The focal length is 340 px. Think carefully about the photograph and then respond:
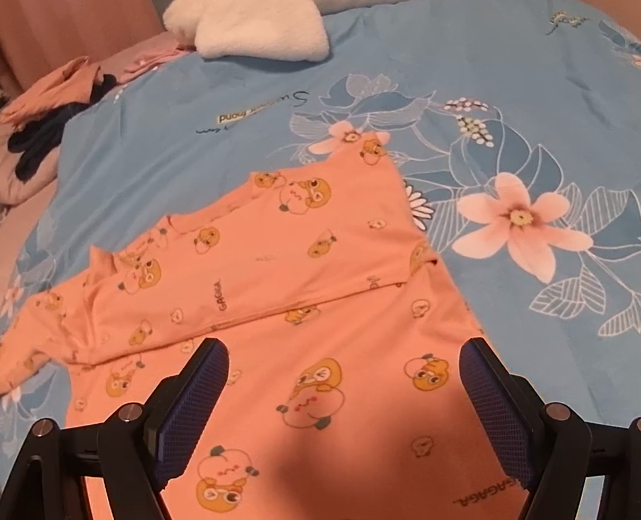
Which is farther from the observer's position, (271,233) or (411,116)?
(411,116)

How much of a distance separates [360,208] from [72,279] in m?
0.364

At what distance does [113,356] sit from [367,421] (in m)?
0.224

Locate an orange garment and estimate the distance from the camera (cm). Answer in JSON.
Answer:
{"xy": [292, 257], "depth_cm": 26.5}

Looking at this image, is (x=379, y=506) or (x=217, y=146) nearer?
(x=379, y=506)

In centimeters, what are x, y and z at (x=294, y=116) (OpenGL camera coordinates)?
(-3.6, 18.6, -42.3)

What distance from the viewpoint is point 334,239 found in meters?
0.262

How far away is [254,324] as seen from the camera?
9.56 inches

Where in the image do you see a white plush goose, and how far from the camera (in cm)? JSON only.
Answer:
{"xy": [292, 1], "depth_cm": 44.5}

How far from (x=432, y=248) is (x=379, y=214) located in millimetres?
51

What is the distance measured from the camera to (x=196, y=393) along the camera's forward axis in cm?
8.9

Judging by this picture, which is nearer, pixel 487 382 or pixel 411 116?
pixel 487 382

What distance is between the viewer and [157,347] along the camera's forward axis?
0.838 feet

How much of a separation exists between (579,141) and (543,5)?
403 mm

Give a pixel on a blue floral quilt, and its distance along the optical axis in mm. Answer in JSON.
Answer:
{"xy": [627, 119], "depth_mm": 256}

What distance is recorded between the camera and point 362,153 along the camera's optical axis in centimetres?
30.3

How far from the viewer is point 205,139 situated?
45.5 centimetres

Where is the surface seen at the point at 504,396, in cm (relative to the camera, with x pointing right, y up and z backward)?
(4.8, -3.7, -7.7)

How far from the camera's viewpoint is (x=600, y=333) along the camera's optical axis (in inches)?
6.34

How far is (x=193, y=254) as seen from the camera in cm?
29.4
